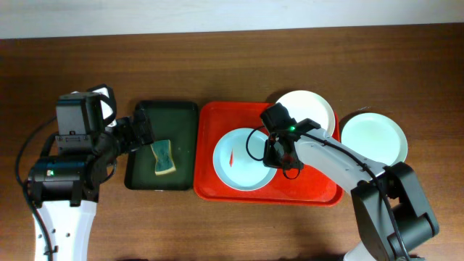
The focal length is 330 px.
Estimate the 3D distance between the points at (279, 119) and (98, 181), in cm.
40.2
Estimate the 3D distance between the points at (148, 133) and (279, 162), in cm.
33.6
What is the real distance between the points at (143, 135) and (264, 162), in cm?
32.4
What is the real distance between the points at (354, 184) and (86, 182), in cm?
37.2
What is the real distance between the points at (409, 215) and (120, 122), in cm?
48.7
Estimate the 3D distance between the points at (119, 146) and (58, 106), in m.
0.141
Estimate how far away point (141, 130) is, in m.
0.615
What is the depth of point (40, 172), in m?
0.425
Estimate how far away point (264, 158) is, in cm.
82.0
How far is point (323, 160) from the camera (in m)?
0.565
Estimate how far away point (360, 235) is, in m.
0.506
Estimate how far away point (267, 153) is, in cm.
82.4
